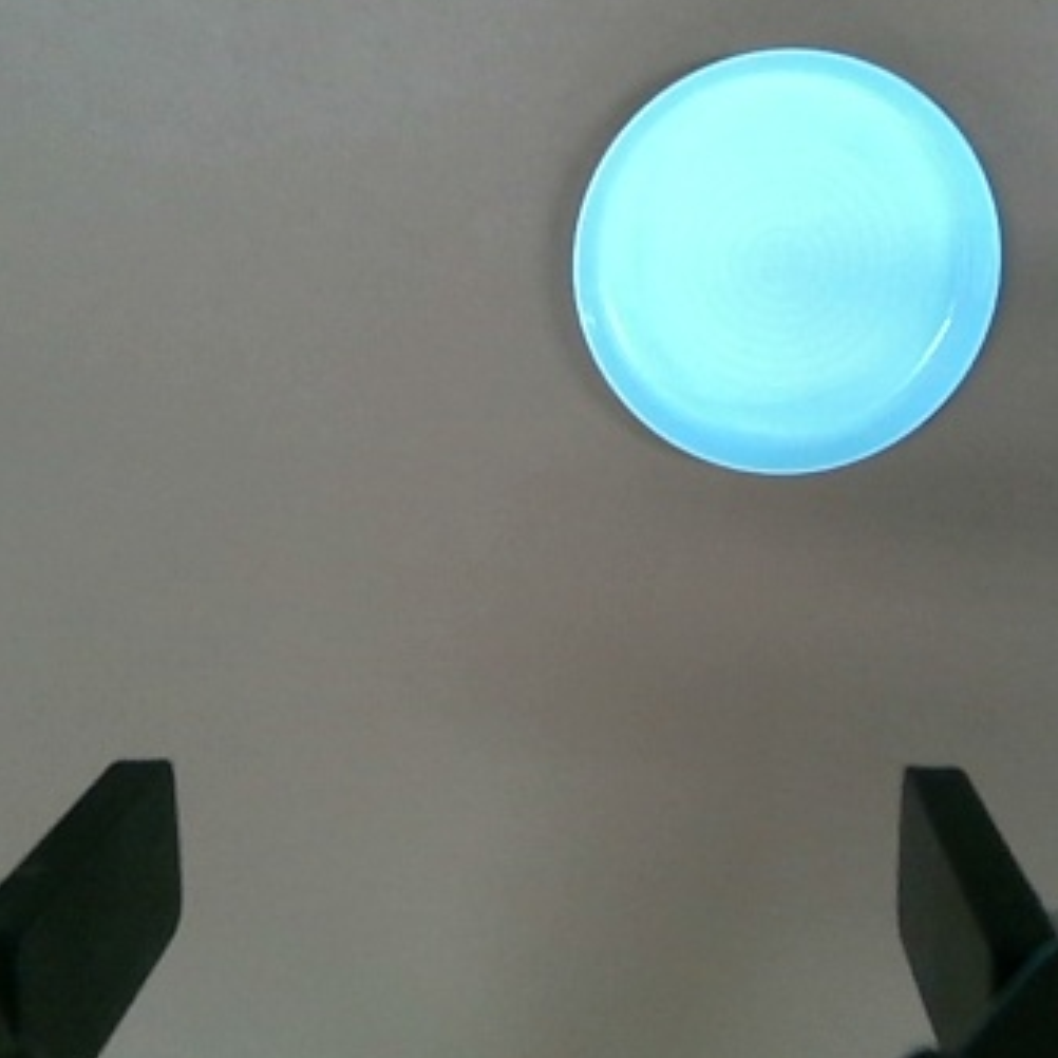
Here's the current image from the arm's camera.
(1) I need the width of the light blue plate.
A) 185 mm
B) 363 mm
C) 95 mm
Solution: A
